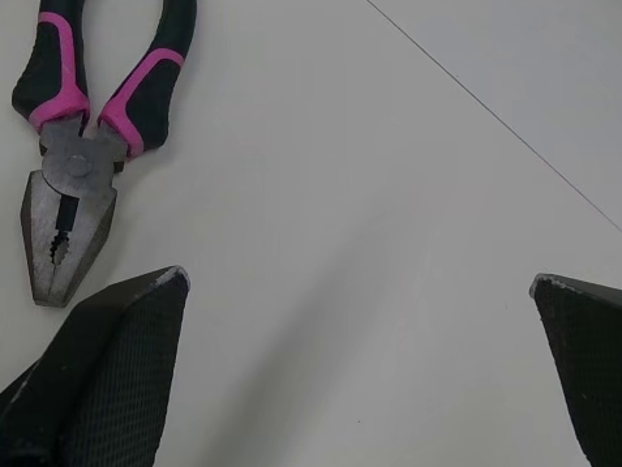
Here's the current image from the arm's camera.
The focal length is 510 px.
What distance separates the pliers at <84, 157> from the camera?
The depth is 0.160 m.
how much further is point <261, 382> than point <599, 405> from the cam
0.094 m farther.
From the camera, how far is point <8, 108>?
Maybe 0.169 m.
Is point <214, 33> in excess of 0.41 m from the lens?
No
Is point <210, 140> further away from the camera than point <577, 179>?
No
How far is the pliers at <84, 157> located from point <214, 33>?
Just about 0.078 m.
